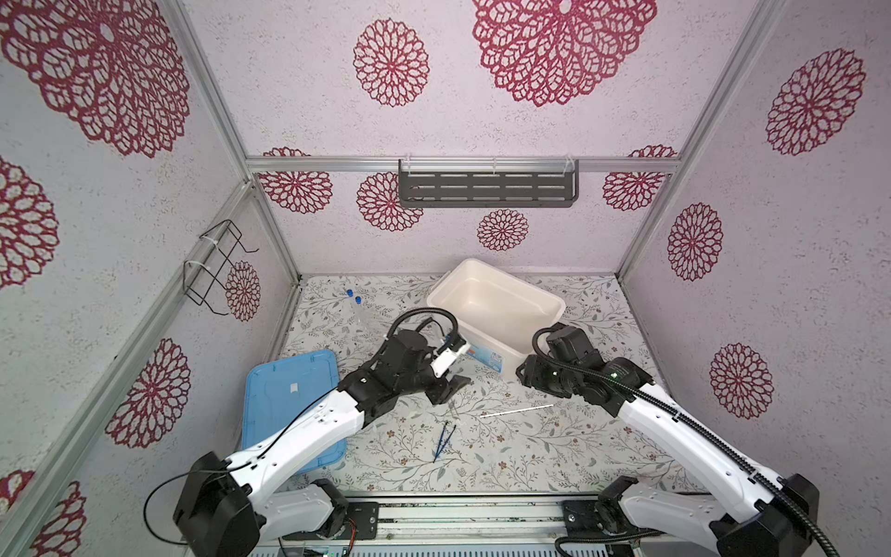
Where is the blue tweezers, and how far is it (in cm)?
(440, 446), 85.7 cm
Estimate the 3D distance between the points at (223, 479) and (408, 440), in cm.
46.9
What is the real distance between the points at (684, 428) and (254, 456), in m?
0.565
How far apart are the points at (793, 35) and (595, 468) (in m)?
0.985
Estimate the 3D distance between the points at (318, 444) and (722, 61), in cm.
114.0
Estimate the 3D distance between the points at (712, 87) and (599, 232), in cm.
44.4
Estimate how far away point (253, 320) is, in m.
1.020
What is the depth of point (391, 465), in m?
0.833
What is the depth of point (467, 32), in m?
0.738
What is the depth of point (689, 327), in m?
0.960
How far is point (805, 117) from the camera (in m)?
0.647
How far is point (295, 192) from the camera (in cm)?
102.7
